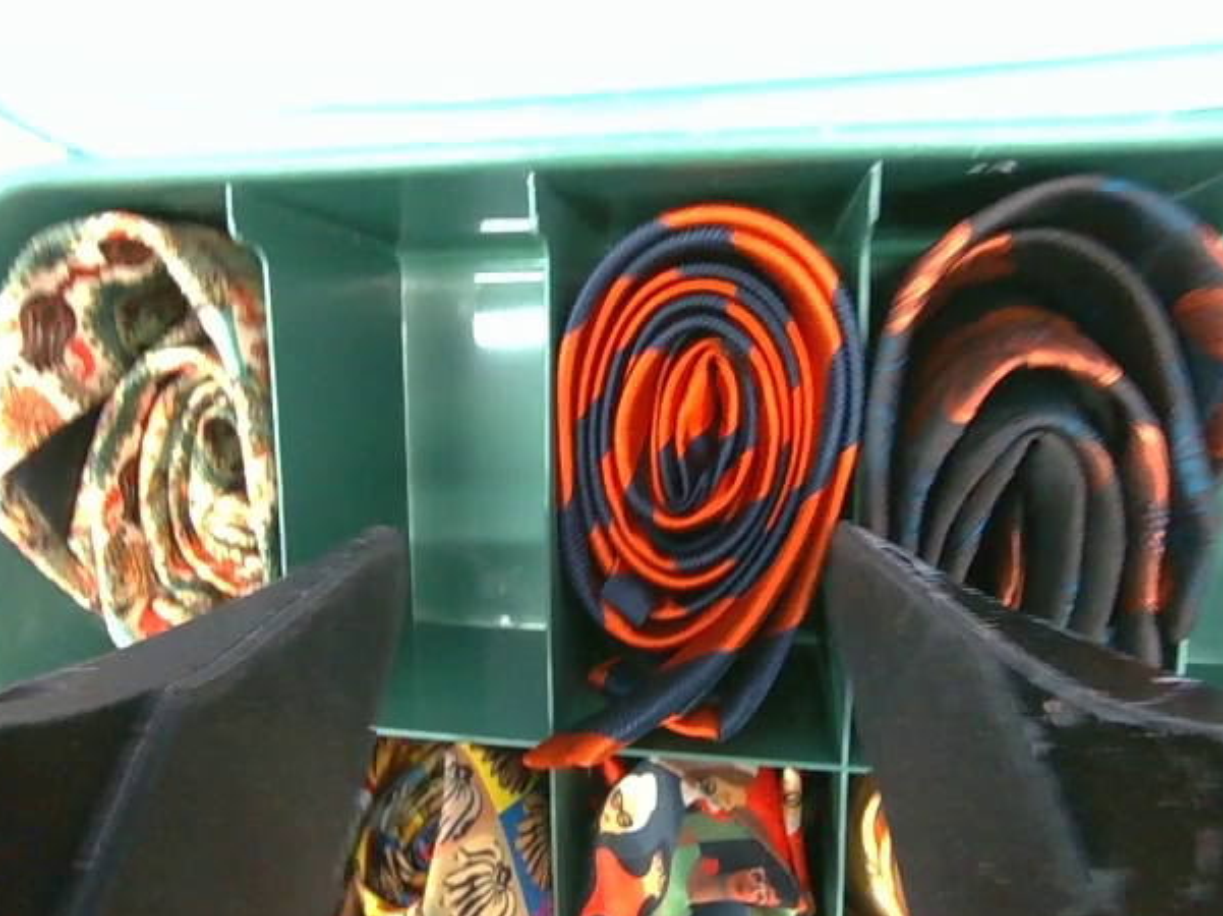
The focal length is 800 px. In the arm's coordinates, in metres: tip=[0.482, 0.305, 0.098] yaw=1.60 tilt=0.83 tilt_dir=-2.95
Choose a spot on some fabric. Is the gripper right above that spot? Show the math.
Fabric: pixel (123, 444)
Going straight down, the gripper lands at: (629, 528)
Offset right in the image ≈ -0.117 m
Offset up in the image ≈ 0.016 m
Image right, in the arm's axes = (cos(yaw), sin(yaw)) = (cos(1.60), sin(1.60)) = (-0.029, 1.000)
Image up, in the arm's axes = (-sin(yaw), cos(yaw)) = (-1.000, -0.029)
Move = offset right × image right + offset up × image up = -0.117 × (-0.029, 1.000) + 0.016 × (-1.000, -0.029) = (-0.013, -0.117) m
New position = tip + move = (0.482, 0.305) + (-0.013, -0.117) = (0.469, 0.188) m
Length of the move = √((-0.013)² + (-0.117)²) = 0.118 m
Lined up (within 0.02 m)? 0.118 ≥ 0.02, so no
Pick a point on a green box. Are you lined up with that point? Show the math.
Green box: pixel (426, 273)
Going straight down, the gripper lands at: (629, 528)
Offset right in the image ≈ -0.065 m
Offset up in the image ≈ 0.061 m
Image right, in the arm's axes = (cos(yaw), sin(yaw)) = (cos(1.60), sin(1.60)) = (-0.029, 1.000)
Image up, in the arm's axes = (-sin(yaw), cos(yaw)) = (-1.000, -0.029)
Move = offset right × image right + offset up × image up = -0.065 × (-0.029, 1.000) + 0.061 × (-1.000, -0.029) = (-0.059, -0.067) m
New position = tip + move = (0.482, 0.305) + (-0.059, -0.067) = (0.423, 0.238) m
Length of the move = √((-0.059)² + (-0.067)²) = 0.089 m
Lined up (within 0.02 m)? 0.089 ≥ 0.02, so no
